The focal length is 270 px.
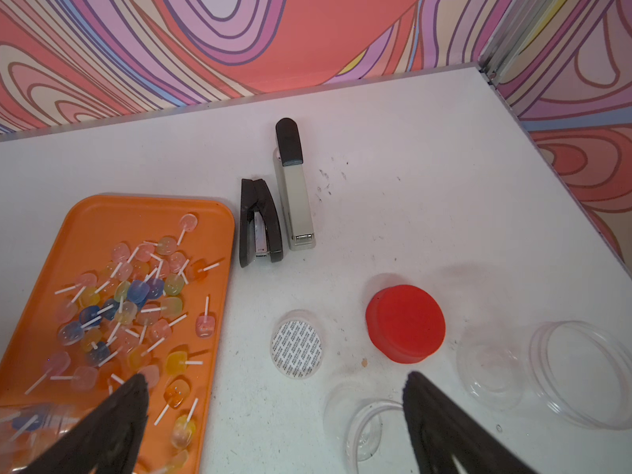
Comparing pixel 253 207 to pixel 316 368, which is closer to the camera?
pixel 316 368

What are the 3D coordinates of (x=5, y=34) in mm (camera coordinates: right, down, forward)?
(-402, -245, 286)

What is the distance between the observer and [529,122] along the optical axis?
1.643 feet

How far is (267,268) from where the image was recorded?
0.311 meters

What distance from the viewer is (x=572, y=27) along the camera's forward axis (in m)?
0.425

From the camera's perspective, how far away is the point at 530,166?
41.0cm

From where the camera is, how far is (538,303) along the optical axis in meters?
0.329

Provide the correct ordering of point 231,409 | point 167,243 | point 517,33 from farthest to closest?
1. point 517,33
2. point 167,243
3. point 231,409

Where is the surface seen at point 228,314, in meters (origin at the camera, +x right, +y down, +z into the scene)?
(-0.100, 0.081, 0.285)

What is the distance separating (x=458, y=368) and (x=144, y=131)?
503 mm

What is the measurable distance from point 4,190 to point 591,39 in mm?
830

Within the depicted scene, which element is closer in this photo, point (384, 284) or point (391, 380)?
point (391, 380)

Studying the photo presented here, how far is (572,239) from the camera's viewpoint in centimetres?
36.7

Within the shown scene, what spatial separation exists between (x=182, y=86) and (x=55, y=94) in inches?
7.58

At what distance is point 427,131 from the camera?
426mm

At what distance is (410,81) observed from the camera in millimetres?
471

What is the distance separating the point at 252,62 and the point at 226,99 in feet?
0.241

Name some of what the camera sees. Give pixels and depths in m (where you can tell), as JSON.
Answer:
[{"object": "clear tub", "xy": [362, 427]}, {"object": "beige stapler", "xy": [294, 193], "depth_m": 0.307}, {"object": "orange tray", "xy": [96, 221], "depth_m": 0.309}, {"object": "black stapler", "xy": [259, 224], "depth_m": 0.309}, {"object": "shallow clear dish", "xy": [588, 374]}, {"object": "white printed liner", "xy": [296, 343], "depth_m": 0.281}]
